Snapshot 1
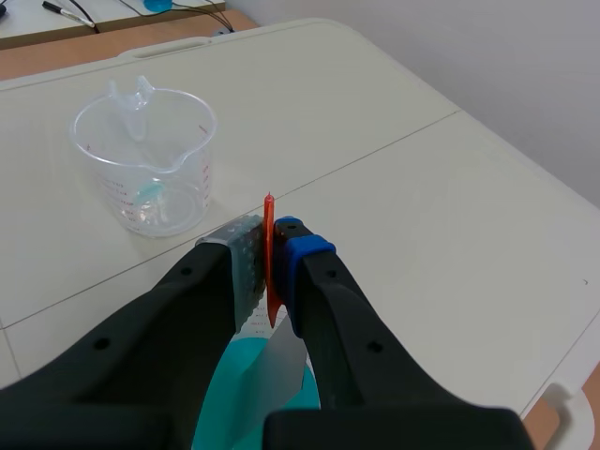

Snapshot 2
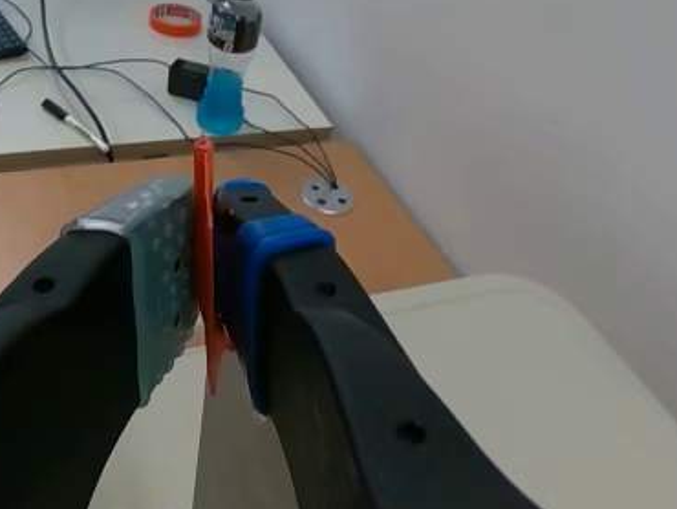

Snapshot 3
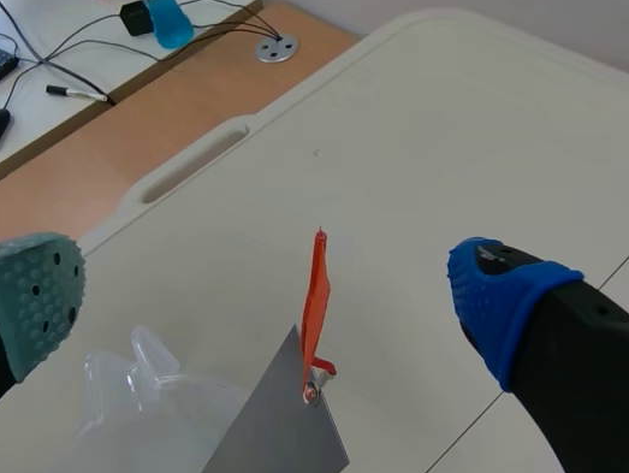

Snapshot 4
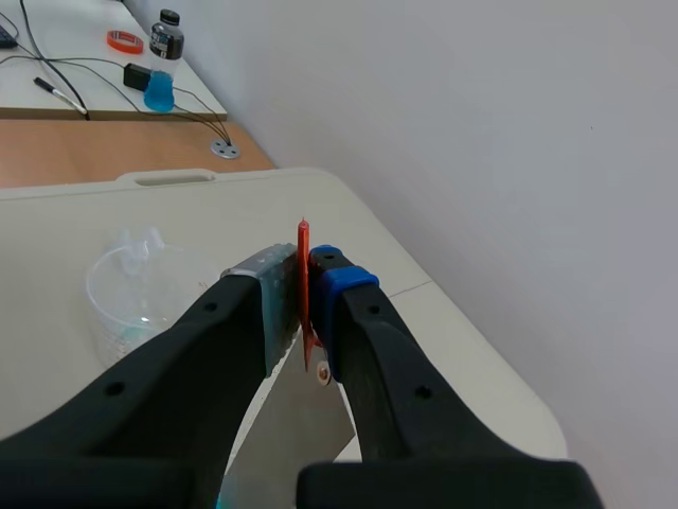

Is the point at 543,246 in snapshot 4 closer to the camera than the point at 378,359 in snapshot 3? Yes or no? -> no
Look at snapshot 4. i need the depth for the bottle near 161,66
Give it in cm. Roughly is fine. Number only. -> 95
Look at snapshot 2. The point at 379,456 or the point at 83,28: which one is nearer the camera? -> point at 379,456
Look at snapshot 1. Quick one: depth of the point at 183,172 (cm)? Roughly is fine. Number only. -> 24
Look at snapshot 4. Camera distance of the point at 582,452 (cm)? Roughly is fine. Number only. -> 64
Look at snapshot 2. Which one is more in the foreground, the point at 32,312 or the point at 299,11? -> point at 32,312
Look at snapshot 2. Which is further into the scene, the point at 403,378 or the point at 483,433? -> point at 483,433
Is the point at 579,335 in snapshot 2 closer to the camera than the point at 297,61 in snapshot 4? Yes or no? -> yes
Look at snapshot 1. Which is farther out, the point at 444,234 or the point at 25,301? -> point at 444,234
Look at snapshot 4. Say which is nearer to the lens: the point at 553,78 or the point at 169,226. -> point at 169,226
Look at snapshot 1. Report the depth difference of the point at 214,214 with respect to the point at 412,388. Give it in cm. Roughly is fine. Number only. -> 27
